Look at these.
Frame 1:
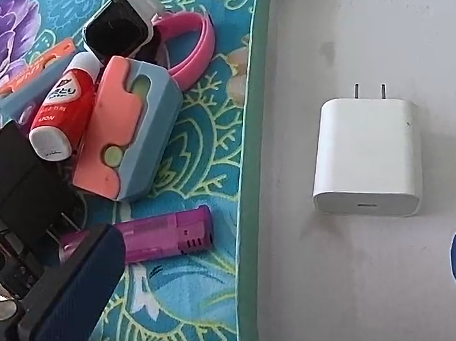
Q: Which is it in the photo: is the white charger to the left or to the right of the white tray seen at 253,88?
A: right
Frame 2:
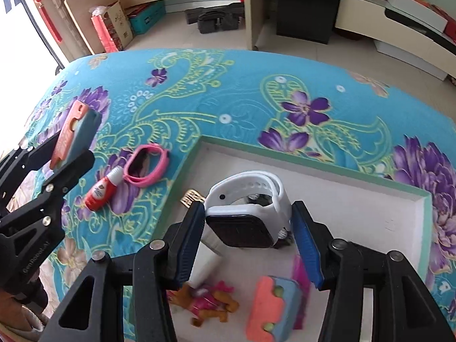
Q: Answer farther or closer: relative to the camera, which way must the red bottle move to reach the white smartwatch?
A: closer
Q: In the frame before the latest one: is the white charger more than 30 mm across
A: yes
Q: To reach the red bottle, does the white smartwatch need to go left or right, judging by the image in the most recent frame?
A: left
